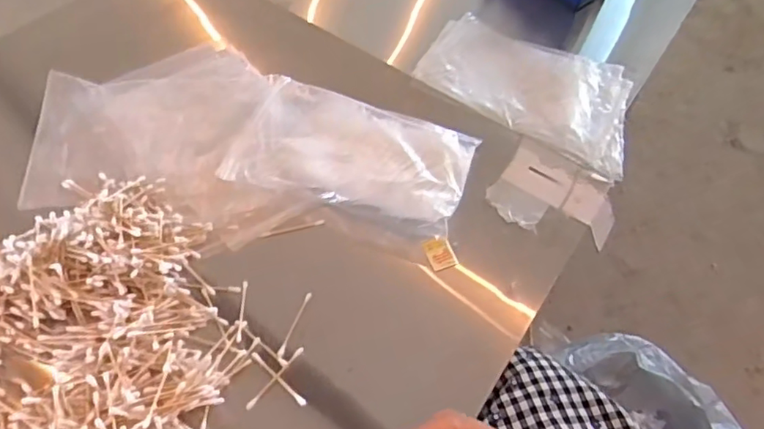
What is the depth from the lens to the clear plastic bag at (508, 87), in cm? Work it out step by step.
Opposite edges: (415, 66), (623, 175)
Physical span parallel to the image plane: about 34.0 cm
Span in pixels = sqrt((623 - 415)^2 + (175 - 66)^2) = 235 px
Focal length: about 570 px
Distance = focal length * physical span / span in pixels = 570 * 34.0 / 235 = 82.5 cm
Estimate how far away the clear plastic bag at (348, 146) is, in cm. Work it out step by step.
Opposite edges: (245, 125), (463, 194)
Physical span parallel to the image plane: about 27.9 cm
Span in pixels = sqrt((463 - 245)^2 + (194 - 125)^2) = 229 px
Distance = focal length * physical span / span in pixels = 570 * 27.9 / 229 = 69.4 cm
